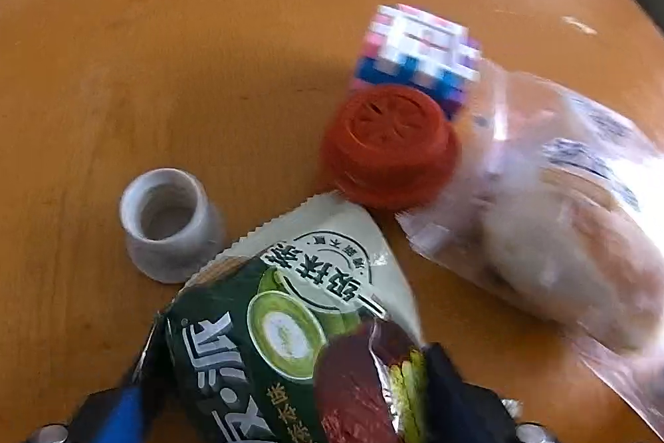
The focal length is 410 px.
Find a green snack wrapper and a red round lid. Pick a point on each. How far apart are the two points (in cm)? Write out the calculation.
Green snack wrapper: pixel (293, 340), depth ≈ 8.4 cm
Red round lid: pixel (389, 147), depth ≈ 10.5 cm
Offset across the image ≈ 5.3 cm
Depth offset = 10.5 − 8.4 = 2.1 cm
Total distance = √(offset across the image² + depth offset²) = √(5.3² + 2.1²) = 5.7 cm
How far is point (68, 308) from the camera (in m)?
0.12
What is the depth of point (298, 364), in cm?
8.2
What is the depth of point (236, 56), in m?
0.16
